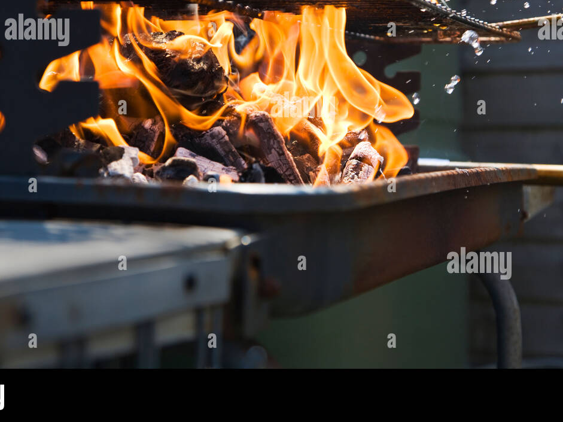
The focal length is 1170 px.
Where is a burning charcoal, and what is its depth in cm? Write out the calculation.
Pixel: (181, 66)
Edges: (125, 34), (224, 92)
Apparent span = sqrt((224 - 125)**2 + (92 - 34)**2) = 115 px
True span ~ 11.3 cm
Distance from the camera = focal length * true span / apparent span = 1170 * 11.3 / 115 = 115.0 cm
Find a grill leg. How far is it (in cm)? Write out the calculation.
Pixel: (505, 320)
Edges: (496, 273), (514, 367)
Apparent span = sqrt((514 - 496)**2 + (367 - 273)**2) = 96 px
True span ~ 10.2 cm
Distance from the camera = focal length * true span / apparent span = 1170 * 10.2 / 96 = 124.3 cm
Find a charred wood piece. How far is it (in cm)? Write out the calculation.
Pixel: (211, 145)
Edges: (175, 128), (245, 161)
Apparent span = sqrt((245 - 175)**2 + (161 - 128)**2) = 77 px
True span ~ 7.5 cm
Distance from the camera = focal length * true span / apparent span = 1170 * 7.5 / 77 = 114.0 cm
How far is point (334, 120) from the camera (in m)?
1.28
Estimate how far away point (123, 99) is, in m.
1.16
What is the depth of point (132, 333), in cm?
73.9
